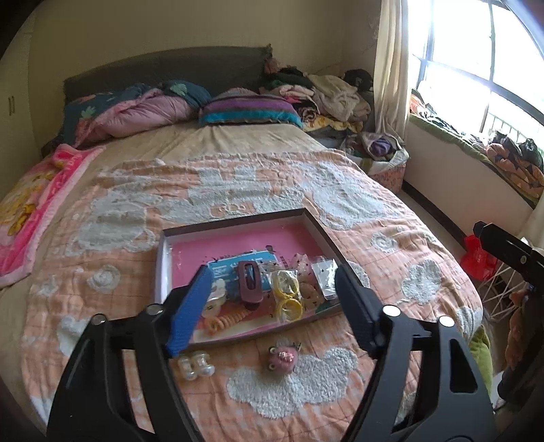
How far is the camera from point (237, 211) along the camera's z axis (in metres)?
0.478

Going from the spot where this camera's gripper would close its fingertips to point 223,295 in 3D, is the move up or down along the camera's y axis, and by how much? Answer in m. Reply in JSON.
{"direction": "down", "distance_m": 0.077}

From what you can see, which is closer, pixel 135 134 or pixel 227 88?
pixel 135 134

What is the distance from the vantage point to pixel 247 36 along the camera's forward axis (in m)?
1.507

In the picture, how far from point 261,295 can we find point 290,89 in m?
1.641

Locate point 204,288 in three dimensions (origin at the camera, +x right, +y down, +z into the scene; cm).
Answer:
(-3.5, 3.8, 10.1)

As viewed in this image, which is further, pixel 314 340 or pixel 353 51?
pixel 353 51

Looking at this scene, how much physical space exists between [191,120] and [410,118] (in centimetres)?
175.2

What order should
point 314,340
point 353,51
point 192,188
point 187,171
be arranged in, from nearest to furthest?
1. point 314,340
2. point 192,188
3. point 187,171
4. point 353,51

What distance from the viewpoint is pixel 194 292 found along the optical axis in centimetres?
8.9

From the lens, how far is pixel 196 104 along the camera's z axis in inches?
43.13

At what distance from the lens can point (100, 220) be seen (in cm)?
40.0

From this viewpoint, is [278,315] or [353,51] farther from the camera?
[353,51]

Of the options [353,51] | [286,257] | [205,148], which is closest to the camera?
[286,257]

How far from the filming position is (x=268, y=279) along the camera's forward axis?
0.957 ft

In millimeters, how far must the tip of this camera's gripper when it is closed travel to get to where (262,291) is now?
164

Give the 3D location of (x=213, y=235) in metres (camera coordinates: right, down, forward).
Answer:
(-0.114, 0.036, 0.398)

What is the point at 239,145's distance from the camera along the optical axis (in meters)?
0.832

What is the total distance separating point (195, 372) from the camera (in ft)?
0.616

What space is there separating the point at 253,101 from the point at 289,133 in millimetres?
321

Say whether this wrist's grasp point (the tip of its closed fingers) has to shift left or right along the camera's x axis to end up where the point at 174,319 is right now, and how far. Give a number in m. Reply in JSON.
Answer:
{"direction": "left", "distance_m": 0.036}

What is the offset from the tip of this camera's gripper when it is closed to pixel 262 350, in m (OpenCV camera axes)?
(-0.012, 0.147, 0.111)

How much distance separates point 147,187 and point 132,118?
0.758 m

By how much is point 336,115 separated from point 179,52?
1584mm

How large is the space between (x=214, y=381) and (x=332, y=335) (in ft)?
0.591

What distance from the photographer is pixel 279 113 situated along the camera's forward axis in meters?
1.145

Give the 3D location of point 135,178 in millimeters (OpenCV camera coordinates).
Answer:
(-425, -120, 550)
